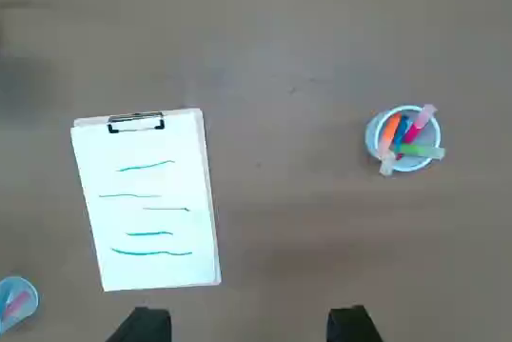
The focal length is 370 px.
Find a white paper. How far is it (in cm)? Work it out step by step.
Location: (144, 204)
Edges: (136, 114), (154, 288)
Span in pixels = √((154 - 136)² + (288 - 114)²) = 175 px
Real span ≈ 31.0 cm
Distance from the camera = focal length · real span / span in pixels = 370 · 31.0 / 175 = 65.5 cm
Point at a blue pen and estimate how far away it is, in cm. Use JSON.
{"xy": [402, 130], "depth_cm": 54.6}
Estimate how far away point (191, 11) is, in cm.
57.6
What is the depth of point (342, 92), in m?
0.589
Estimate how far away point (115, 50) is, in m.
0.593
